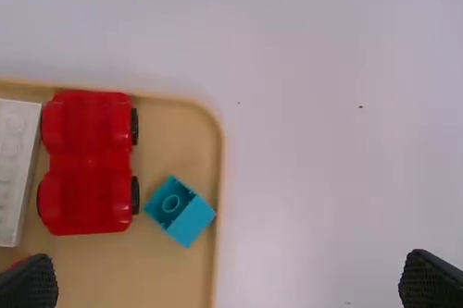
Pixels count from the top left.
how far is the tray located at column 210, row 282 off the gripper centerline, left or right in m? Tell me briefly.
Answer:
Something like 0.013 meters to the left.
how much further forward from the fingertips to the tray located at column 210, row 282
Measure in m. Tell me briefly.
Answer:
That'd be 0.121 meters.
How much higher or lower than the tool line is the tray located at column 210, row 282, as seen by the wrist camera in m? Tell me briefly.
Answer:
Nudge it 0.136 meters down.
